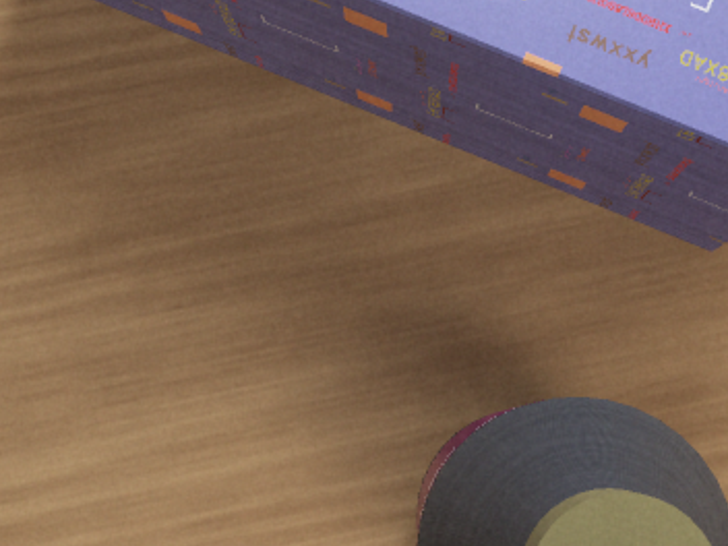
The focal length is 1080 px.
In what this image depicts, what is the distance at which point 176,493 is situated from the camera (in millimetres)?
313

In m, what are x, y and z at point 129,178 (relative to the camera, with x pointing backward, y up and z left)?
(-0.327, 0.027, 0.068)

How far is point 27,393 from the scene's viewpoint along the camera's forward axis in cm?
31.9

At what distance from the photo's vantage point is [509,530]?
18.2cm

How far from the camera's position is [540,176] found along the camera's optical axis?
0.315 m

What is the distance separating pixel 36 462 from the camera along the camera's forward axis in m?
0.316

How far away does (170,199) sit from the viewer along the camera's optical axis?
0.326 metres

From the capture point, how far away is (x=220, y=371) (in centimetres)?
31.8

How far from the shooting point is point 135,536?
12.27 inches

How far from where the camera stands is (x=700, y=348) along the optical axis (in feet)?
1.024
